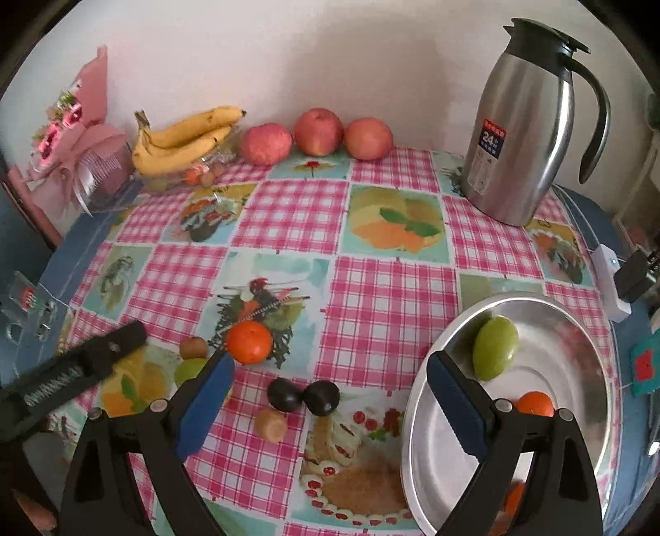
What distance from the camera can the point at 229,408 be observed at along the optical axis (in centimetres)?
18.0

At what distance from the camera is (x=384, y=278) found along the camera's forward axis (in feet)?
0.77

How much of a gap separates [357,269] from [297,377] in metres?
0.12

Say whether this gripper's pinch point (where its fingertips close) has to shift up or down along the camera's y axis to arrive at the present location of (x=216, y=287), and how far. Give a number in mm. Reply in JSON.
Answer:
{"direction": "up", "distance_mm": 32}

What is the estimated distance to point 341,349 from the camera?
20.3cm

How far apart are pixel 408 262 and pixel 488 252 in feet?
0.33

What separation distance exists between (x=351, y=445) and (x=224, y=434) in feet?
0.34

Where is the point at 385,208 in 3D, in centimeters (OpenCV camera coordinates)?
(6.5, -8.7, 28.1)

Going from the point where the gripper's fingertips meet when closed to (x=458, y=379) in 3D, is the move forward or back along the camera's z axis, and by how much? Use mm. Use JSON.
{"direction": "back", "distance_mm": 47}

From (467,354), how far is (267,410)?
16.6cm

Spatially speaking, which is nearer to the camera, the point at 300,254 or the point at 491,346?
the point at 491,346

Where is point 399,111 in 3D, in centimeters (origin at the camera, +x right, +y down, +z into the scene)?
(11.2, -27.4, 32.5)

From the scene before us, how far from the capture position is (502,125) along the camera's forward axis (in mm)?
186

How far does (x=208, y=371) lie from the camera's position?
0.290 ft

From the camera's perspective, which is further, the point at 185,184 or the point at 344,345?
the point at 185,184

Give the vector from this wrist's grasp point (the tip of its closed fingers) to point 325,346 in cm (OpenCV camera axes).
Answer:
(-0.4, 1.5, 7.6)

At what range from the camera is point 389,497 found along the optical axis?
13.5cm

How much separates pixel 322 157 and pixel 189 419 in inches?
15.14

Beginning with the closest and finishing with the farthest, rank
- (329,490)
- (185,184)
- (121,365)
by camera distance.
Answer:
1. (329,490)
2. (121,365)
3. (185,184)

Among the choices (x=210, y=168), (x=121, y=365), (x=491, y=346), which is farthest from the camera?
(x=210, y=168)

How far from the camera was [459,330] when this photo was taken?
171 mm

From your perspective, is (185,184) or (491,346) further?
(185,184)

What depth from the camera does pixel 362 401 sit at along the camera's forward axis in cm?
17.9

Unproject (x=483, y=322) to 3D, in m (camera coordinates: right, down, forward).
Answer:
(0.128, 0.032, 0.181)

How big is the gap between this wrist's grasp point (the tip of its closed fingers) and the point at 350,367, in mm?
74

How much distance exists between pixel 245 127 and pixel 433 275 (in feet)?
1.31

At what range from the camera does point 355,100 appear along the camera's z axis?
12.69 inches
